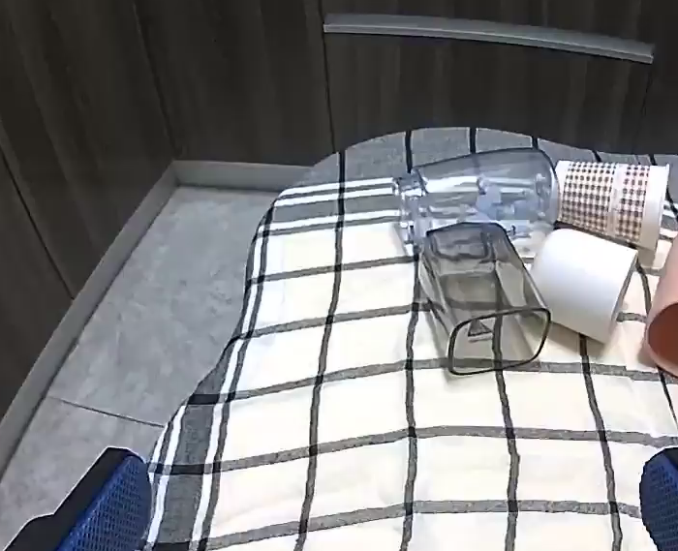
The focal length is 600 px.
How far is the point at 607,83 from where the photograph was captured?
94.1cm

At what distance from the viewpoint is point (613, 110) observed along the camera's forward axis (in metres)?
0.97

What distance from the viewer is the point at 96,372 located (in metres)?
1.03

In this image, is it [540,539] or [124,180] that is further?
[124,180]

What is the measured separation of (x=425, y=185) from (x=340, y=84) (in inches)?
28.57

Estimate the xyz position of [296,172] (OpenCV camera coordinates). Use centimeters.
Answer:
(-9.2, -22.1, 127.2)

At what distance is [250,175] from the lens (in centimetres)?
131.3

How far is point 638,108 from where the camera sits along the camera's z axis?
0.95 metres

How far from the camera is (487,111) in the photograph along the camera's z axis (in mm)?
1053

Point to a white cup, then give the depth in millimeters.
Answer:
(584, 282), 361 millimeters

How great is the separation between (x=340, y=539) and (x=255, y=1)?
3.179 feet

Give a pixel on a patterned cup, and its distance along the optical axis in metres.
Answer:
(611, 198), 0.426 metres

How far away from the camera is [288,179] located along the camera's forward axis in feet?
4.24

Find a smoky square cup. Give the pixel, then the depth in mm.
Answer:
(485, 301), 356 mm

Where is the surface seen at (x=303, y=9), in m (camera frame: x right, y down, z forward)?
(-0.071, -0.479, 0.999)

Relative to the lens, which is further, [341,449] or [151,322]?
[151,322]

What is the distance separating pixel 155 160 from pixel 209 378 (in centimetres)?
96.9

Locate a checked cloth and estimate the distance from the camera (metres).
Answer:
[451, 548], 0.298 metres

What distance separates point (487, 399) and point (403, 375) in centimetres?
5.8

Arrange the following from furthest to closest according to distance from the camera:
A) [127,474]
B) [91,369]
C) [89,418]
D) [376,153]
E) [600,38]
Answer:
[91,369]
[89,418]
[600,38]
[376,153]
[127,474]

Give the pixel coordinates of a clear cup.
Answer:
[474,198]

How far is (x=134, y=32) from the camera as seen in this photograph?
42.08 inches
